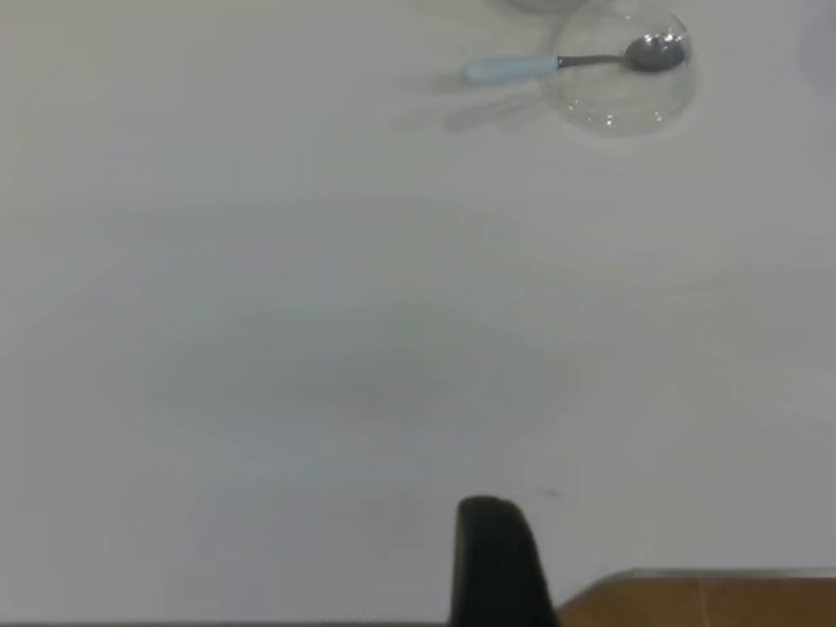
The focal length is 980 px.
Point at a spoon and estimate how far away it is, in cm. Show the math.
Position in the image: (651, 55)
Opposite edges: (462, 71), (687, 50)
Apparent size = sqrt((687 - 462)^2 + (71 - 50)^2) = 226 px
Real size ≈ 13.3 cm
Depth = focal length * real size / apparent size = 980 * 13.3 / 226 = 57.7 cm
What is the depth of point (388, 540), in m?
0.47
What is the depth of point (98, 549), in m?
0.47
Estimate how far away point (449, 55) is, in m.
0.59
